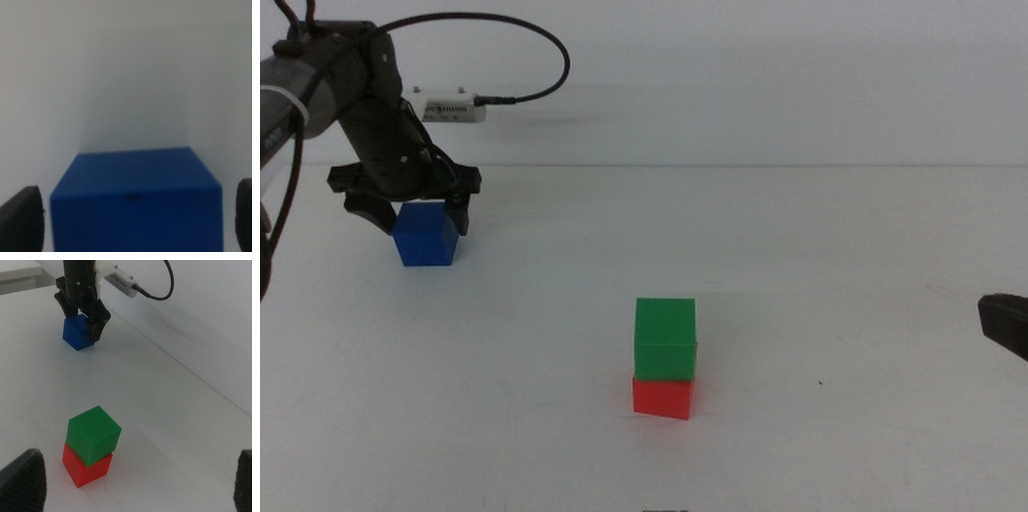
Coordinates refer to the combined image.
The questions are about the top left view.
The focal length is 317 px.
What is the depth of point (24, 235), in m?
0.101
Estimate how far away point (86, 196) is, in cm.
10.6
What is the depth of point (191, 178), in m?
0.119
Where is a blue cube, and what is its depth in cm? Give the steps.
Location: (135, 204)
Edge pixels: (50, 200), (221, 200)
Size in pixels = 221 − 50 = 171 px
Actual size ≈ 5.9 cm
Distance from the camera = focal length × actual size ÷ size in pixels = 317 × 5.9 ÷ 171 = 10.9 cm
